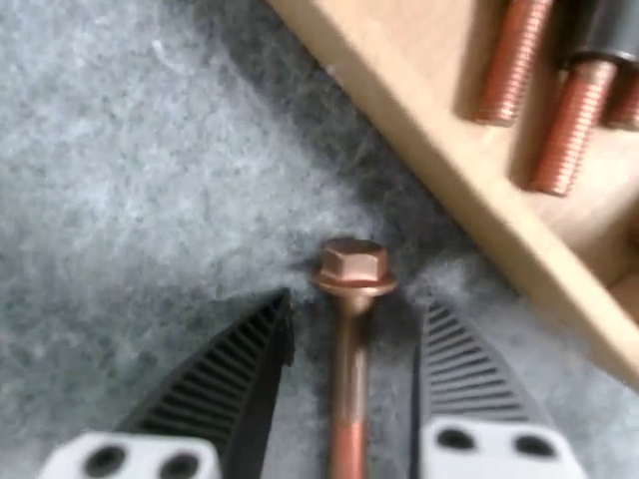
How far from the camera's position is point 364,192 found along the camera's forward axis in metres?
0.105

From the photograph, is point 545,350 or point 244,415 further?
point 545,350

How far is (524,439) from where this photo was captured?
0.071 meters

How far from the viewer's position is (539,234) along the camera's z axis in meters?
0.067

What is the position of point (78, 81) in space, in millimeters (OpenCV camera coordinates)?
(-54, -36, 101)

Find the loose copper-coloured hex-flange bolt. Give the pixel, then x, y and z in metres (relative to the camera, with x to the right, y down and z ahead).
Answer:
(346, 318), at (0.007, 0.018, 0.104)

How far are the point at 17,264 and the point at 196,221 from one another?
45mm

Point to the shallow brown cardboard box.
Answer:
[469,190]

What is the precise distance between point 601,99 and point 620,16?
1.6 cm

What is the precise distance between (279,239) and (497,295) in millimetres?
55

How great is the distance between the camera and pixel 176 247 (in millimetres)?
108

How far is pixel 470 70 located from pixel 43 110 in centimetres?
9.7

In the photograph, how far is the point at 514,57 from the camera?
3.63 inches

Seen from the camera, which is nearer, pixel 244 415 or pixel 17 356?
pixel 244 415

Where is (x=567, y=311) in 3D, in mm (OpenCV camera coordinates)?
(44, 12, 80)

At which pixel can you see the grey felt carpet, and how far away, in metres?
(120, 179), 0.105 metres

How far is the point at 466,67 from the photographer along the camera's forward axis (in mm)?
99

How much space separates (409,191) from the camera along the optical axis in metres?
0.105

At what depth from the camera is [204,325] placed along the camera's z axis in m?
0.112

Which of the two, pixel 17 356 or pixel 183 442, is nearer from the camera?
pixel 183 442
